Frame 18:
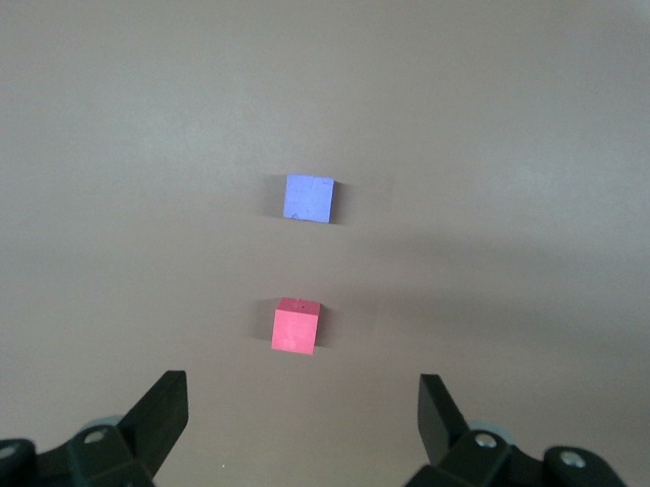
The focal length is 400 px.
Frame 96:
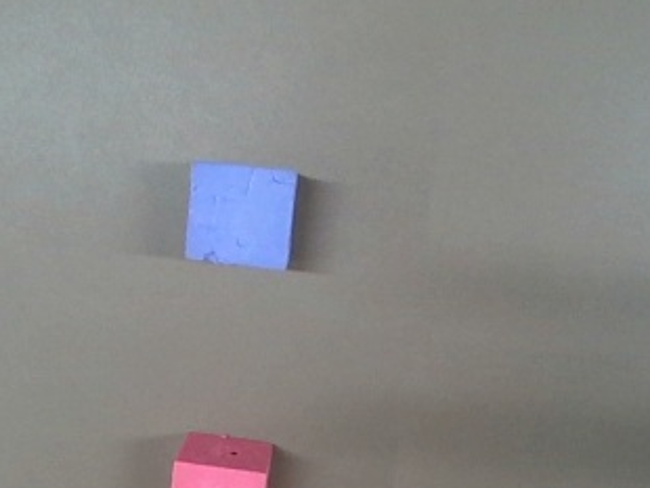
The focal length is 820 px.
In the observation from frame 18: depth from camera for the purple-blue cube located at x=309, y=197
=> The camera is separated from the purple-blue cube located at x=309, y=197 by 0.52 meters.
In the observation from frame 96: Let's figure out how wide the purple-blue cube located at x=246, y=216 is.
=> Edge to edge, the purple-blue cube located at x=246, y=216 spans 0.06 meters.
